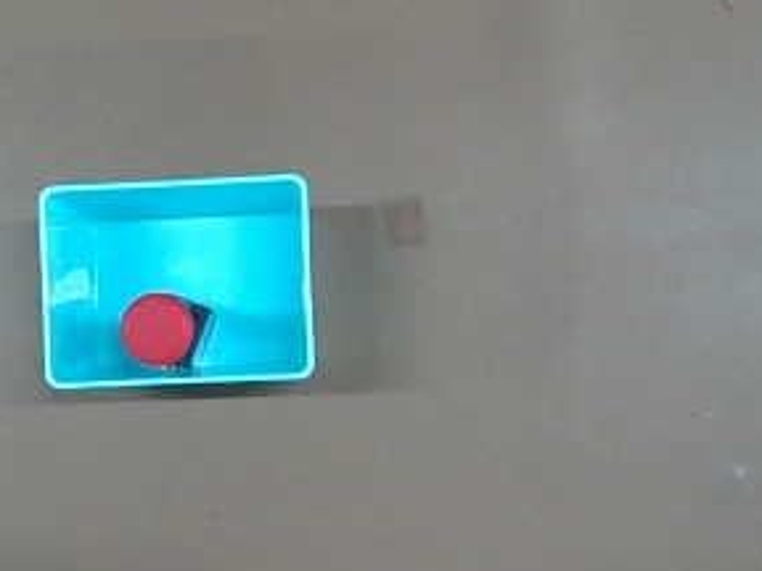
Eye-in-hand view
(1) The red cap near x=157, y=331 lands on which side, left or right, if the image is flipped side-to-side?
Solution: right
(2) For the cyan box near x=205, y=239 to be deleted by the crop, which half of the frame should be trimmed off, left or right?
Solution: left
